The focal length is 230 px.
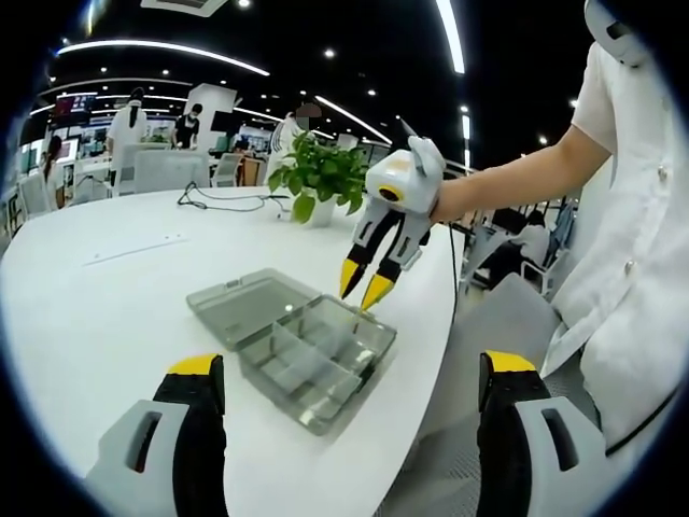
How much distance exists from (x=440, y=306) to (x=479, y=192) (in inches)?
11.23

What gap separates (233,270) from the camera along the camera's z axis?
384 millimetres

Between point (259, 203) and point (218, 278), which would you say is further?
point (259, 203)

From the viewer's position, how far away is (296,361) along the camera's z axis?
0.768 feet

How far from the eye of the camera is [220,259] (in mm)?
407

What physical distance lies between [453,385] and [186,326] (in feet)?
1.204

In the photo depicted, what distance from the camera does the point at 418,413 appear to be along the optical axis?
20.8 cm

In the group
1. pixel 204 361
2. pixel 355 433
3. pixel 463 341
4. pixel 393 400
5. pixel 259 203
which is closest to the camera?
pixel 204 361

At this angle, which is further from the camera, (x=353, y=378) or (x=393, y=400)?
(x=393, y=400)

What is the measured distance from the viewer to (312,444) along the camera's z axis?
153 mm

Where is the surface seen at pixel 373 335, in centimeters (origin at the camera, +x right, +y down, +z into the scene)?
(3.1, 10.3, 28.6)

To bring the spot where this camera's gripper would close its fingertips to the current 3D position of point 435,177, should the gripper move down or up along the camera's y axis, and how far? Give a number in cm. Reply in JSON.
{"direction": "up", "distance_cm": 13.9}

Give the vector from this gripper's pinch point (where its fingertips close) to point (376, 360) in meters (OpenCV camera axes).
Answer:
(0.025, 0.051, 0.109)

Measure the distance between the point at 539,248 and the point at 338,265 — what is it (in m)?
2.522

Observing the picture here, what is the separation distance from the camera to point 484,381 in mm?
76

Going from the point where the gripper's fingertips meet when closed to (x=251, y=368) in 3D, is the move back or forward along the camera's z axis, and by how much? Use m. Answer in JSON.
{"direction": "forward", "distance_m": 0.064}

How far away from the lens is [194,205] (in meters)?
0.659

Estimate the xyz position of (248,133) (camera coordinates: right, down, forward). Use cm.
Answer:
(-246.9, -302.9, 453.6)

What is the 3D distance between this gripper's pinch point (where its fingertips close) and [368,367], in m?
0.114

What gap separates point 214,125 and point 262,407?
3860mm

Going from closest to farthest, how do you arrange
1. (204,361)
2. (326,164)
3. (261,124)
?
1. (204,361)
2. (326,164)
3. (261,124)

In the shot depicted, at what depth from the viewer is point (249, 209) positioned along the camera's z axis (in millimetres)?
774

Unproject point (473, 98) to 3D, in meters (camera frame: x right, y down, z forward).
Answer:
(2.120, -2.725, 2.751)

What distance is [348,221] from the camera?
959 millimetres

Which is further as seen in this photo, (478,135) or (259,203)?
(478,135)

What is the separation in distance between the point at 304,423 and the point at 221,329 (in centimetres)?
13.7

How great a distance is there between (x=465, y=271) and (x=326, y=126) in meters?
5.275
